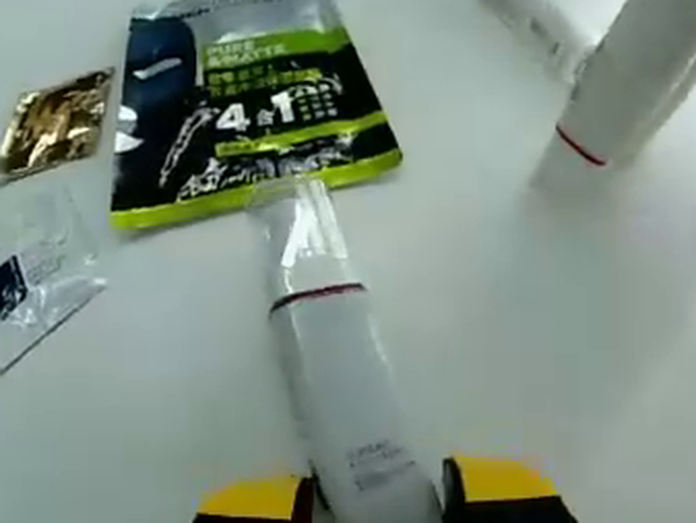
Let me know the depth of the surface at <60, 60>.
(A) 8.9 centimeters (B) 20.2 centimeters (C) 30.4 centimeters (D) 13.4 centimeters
B

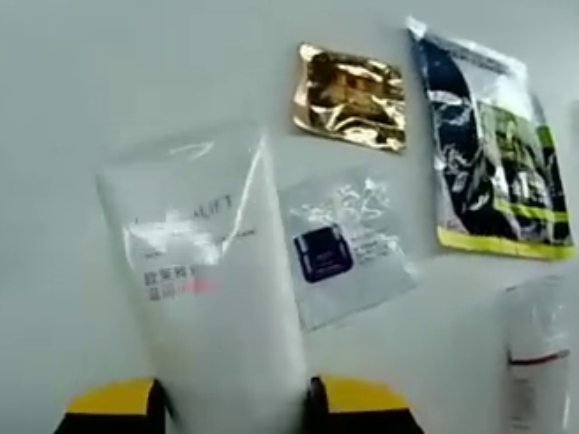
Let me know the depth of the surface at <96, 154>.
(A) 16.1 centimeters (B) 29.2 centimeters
A

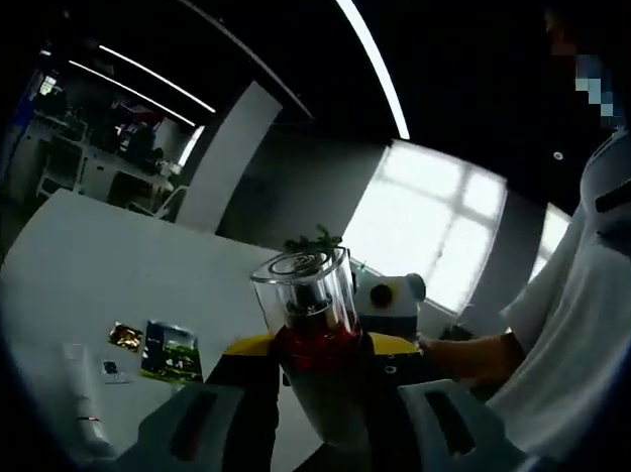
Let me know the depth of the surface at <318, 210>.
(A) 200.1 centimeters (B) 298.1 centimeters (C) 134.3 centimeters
B

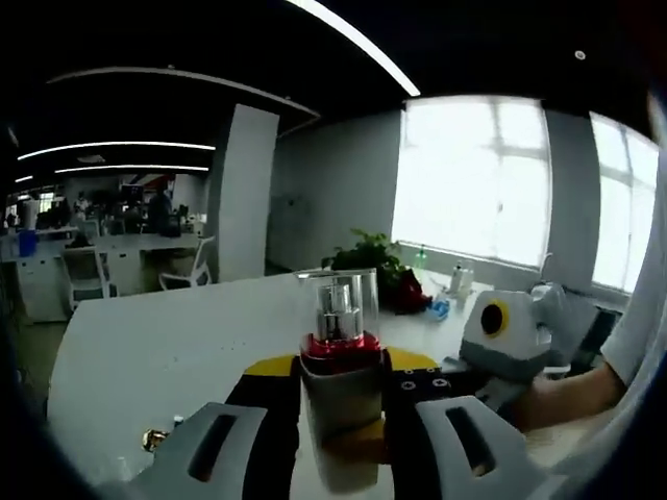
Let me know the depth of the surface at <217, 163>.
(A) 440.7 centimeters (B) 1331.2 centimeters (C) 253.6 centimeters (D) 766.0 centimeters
C

